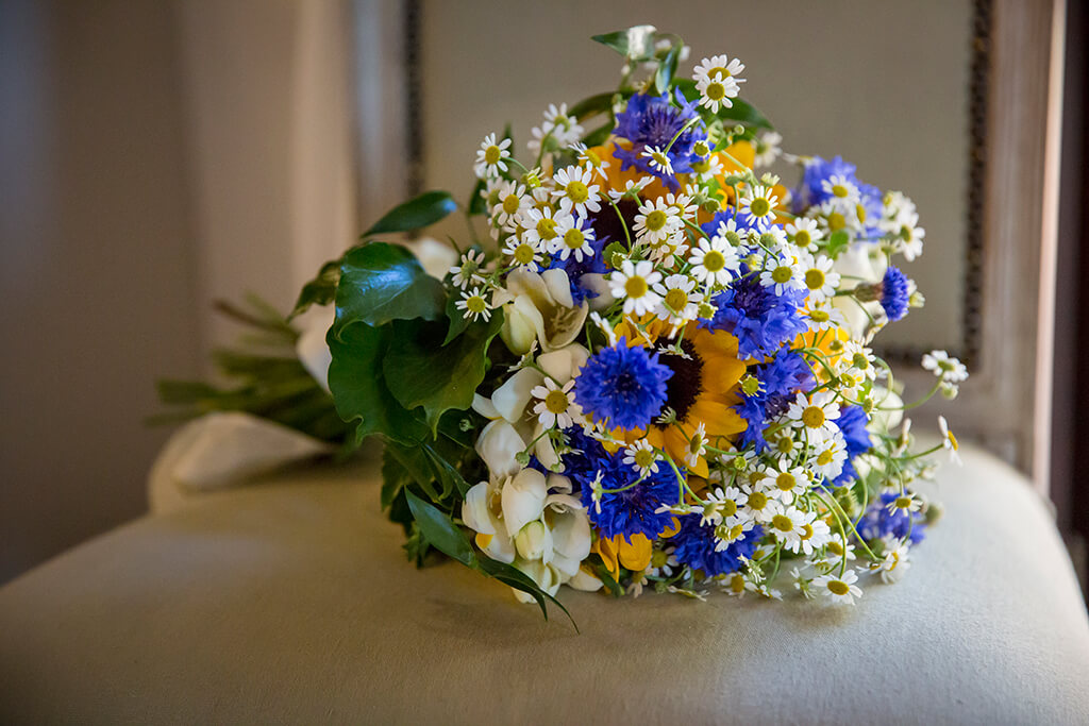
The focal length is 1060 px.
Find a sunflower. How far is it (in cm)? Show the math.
Position in the image: (697, 393)
Endpoints: (693, 473), (700, 327)
Apparent size = sqrt((700 - 693)^2 + (473 - 327)^2) = 146 px
Real size: about 6.5 cm
Depth = focal length * real size / apparent size = 1060 * 6.5 / 146 = 47.2 cm
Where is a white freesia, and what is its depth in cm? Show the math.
Position in the image: (539, 310)
Endpoints: (493, 298), (582, 324)
Apparent size = sqrt((582 - 493)^2 + (324 - 298)^2) = 93 px
Real size: about 4.1 cm
Depth = focal length * real size / apparent size = 1060 * 4.1 / 93 = 46.7 cm
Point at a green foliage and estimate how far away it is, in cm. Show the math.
Position in the image: (468, 555)
Endpoints: (405, 496), (577, 627)
Apparent size = sqrt((577 - 405)^2 + (627 - 496)^2) = 216 px
Real size: about 9.7 cm
Depth = focal length * real size / apparent size = 1060 * 9.7 / 216 = 47.6 cm
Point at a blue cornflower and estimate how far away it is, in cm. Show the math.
Position in the image: (626, 501)
Endpoints: (569, 453), (669, 526)
Apparent size = sqrt((669 - 569)^2 + (526 - 453)^2) = 124 px
Real size: about 5.5 cm
Depth = focal length * real size / apparent size = 1060 * 5.5 / 124 = 47.0 cm
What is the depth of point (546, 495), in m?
0.482
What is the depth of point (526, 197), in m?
0.474
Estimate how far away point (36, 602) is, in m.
0.537
